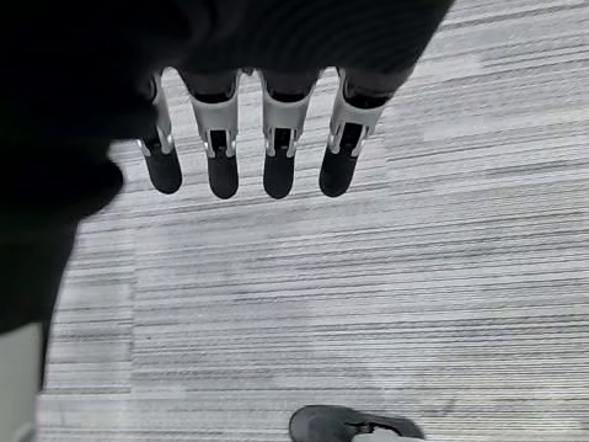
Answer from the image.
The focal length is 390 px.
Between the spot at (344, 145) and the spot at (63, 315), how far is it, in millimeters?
Around 687 mm
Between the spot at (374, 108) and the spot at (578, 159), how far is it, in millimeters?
Around 611 mm
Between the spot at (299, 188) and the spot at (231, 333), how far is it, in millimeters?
Around 261 mm
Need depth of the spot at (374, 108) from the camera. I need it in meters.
Around 0.138 m
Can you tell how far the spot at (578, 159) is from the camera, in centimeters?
Around 61.8 cm
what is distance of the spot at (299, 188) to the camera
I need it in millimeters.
Around 658 mm
